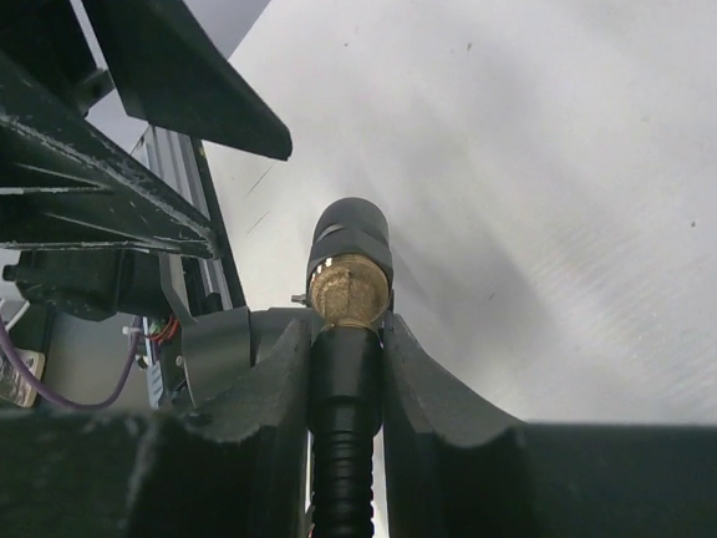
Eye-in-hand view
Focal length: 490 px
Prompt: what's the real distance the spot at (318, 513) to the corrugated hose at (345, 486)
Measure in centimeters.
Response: 0.8 cm

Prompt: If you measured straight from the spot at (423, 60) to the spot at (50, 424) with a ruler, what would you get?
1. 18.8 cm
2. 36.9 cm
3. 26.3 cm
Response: 2.

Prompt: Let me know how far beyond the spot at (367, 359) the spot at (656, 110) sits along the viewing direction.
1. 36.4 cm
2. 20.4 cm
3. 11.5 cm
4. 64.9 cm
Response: 3.

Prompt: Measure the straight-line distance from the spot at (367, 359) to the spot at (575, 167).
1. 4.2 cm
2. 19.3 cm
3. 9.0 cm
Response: 2.

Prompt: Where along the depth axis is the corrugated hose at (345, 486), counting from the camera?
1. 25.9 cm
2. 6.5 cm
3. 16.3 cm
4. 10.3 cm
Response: 4.

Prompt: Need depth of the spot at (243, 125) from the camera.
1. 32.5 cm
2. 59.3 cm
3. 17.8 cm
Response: 3.

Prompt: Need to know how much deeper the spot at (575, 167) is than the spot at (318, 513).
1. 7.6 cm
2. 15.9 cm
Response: 2.

